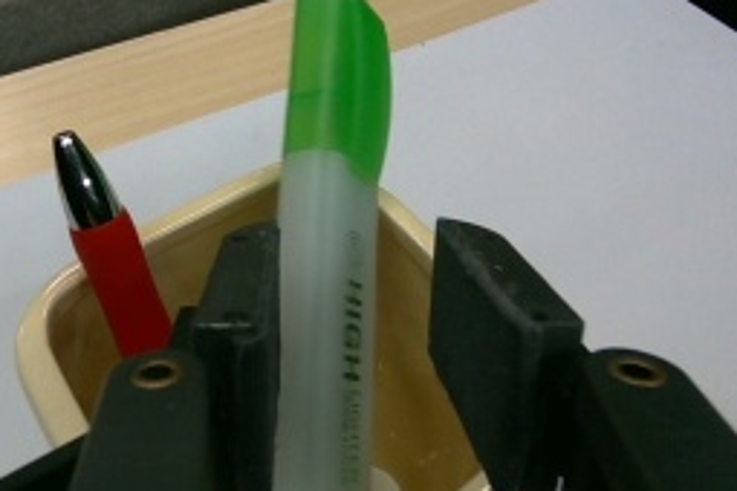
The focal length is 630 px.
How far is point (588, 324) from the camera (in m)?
0.261
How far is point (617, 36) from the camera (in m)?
0.393
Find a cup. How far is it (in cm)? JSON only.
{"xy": [53, 316], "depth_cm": 11.8}
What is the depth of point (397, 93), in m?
0.340
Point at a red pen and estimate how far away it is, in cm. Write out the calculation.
Location: (119, 272)
Edge pixels: (79, 253), (135, 230)
Apparent span = √((135 - 79)² + (253 - 230)²) = 61 px
True span ≈ 1.0 cm
Depth = focal length × true span / apparent span = 630 × 1.0 / 61 = 10.3 cm
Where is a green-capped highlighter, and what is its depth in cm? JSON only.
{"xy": [330, 316], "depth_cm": 9.8}
